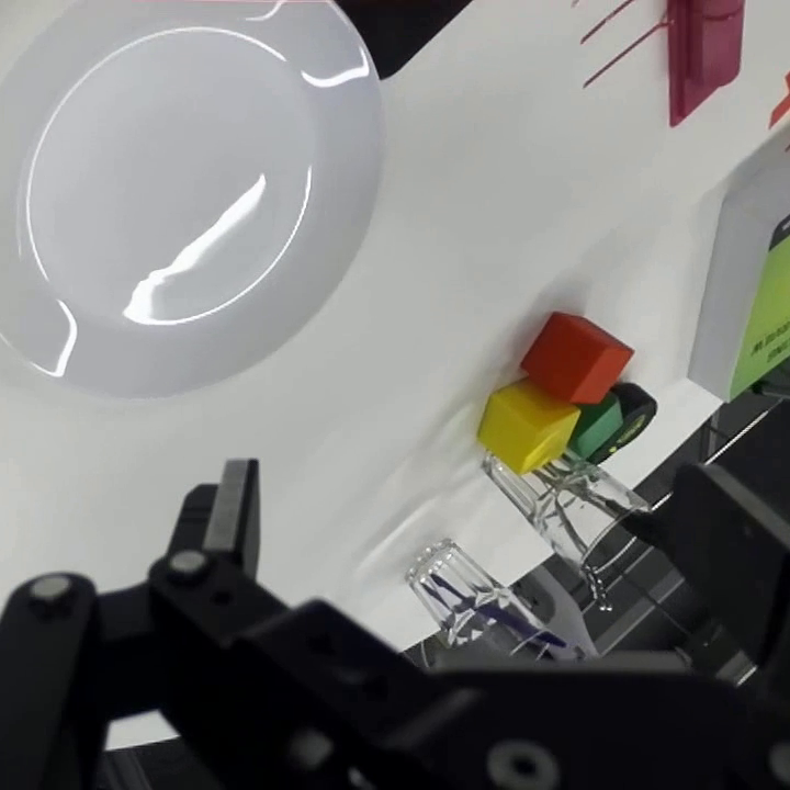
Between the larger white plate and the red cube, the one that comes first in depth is the larger white plate.
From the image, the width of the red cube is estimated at 0.066 meters.
